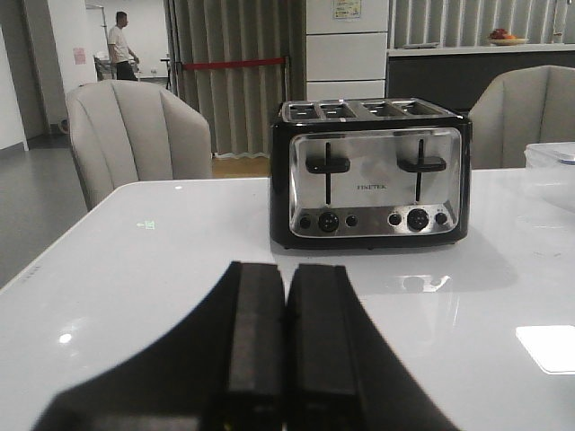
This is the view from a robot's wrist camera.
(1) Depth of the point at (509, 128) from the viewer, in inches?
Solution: 67.8 in, roughly.
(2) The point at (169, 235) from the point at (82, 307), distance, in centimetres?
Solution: 19.2 cm
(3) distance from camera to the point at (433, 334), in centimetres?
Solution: 41.7 cm or so.
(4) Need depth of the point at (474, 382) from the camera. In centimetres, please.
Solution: I'd estimate 35.9 cm.
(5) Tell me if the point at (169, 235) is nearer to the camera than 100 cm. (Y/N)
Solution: Y
